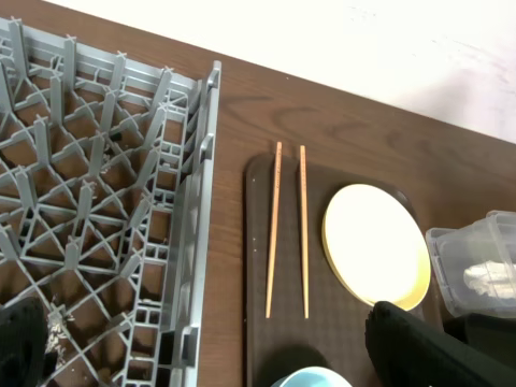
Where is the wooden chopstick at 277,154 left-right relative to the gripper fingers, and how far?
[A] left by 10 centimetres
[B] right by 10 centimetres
B

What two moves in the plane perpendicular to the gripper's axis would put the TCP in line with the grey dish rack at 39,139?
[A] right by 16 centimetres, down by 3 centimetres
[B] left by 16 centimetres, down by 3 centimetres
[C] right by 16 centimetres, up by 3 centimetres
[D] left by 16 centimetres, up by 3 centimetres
B

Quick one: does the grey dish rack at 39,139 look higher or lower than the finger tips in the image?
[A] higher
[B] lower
A

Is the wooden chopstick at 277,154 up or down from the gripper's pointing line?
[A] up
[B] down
B

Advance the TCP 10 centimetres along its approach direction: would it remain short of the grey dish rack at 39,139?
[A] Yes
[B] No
A

